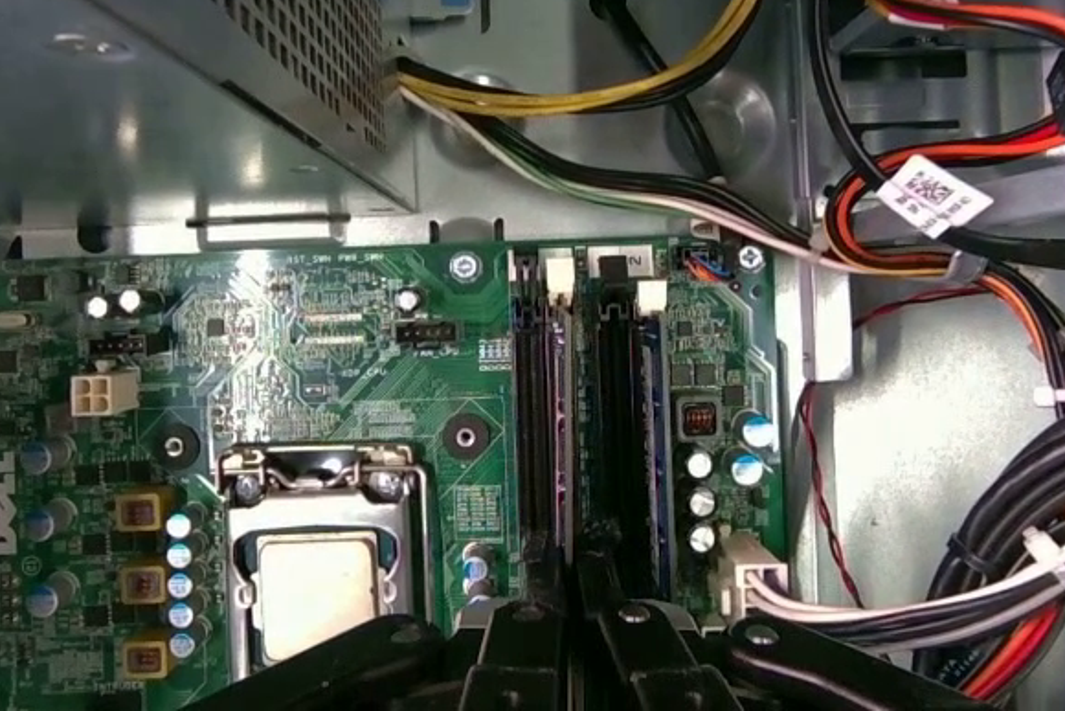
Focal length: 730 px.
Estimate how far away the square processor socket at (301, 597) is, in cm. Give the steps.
True size ~ 3.0 cm
Edge pixels: (258, 599), (379, 595)
Size in pixels = sqrt((379 - 258)**2 + (599 - 595)**2) = 121 px
Distance = focal length * true size / size in pixels = 730 * 3.0 / 121 = 18.1 cm
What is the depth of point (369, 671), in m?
0.086
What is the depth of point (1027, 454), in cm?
13.9
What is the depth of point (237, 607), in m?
0.180
